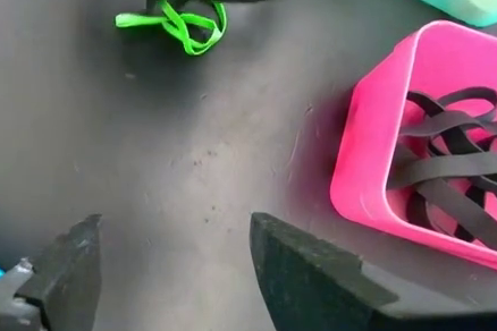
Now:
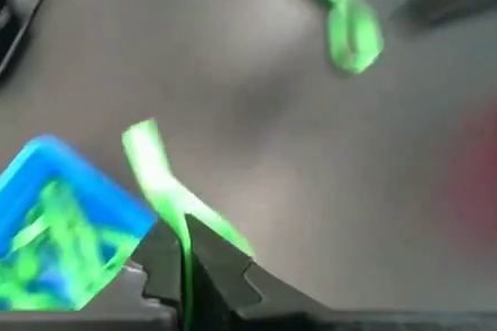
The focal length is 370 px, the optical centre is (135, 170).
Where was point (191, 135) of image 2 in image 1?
[23, 163]
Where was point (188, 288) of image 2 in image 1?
on the gripper
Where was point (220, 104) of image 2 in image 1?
[47, 134]
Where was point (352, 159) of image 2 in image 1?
[166, 168]
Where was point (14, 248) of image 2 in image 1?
out of view
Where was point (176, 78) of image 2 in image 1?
[8, 117]
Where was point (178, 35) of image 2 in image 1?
[8, 81]
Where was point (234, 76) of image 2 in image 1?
[58, 110]
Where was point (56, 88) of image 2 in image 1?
out of view
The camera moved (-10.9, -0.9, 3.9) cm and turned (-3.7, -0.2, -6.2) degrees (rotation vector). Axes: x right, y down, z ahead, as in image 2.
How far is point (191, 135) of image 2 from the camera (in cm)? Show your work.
Match in image 1: (23, 163)
Lens distortion: small
Corrected for the turn = (23, 163) rotated by (3.7, 0.2, 6.2) degrees = (27, 127)
Parallax in x = 27 - 191 = -164 px
Pixels from centre = 27 - 135 = -108 px
Depth = (focal length * move right - pixels from centre * move ahead) / parallax = (370 * (-10.9) - (-108) * 3.9) / (-164) = (-4033 - (-421.2)) / (-164) = -3611.8 / (-164) = 22.0 cm
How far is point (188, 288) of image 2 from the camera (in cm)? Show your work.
Match in image 1: it moves with the camera, so can't triangulate
Depth ≈ 8.4 cm
